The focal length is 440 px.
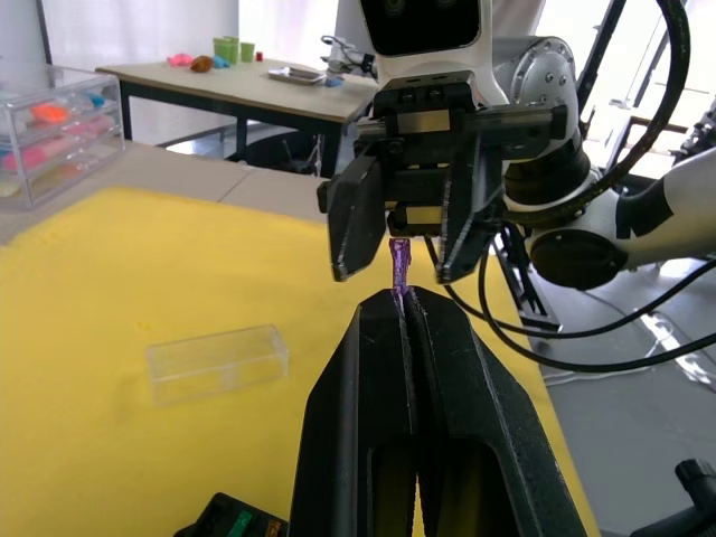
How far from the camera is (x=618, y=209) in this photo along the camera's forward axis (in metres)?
0.309

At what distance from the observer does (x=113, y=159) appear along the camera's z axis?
0.683 meters

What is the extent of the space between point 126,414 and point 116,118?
557mm

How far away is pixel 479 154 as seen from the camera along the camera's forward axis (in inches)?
6.19

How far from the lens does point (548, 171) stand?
0.284m

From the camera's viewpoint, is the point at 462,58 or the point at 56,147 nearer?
the point at 462,58

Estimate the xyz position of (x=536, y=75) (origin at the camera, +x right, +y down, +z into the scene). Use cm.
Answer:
(9.8, -10.1, 23.6)

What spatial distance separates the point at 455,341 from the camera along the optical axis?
0.071 metres

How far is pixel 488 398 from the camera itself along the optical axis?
62mm

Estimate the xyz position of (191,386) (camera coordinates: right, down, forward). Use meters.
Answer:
(-0.111, 0.084, 0.297)

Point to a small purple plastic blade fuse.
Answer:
[398, 265]

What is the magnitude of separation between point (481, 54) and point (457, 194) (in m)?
0.072

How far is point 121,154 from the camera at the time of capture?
0.723 metres

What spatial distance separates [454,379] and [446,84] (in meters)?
0.129

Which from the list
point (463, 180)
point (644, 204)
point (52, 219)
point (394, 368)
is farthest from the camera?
point (52, 219)

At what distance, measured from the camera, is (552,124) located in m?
0.155

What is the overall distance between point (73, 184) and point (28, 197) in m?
0.092

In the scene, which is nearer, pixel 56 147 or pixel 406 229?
pixel 406 229
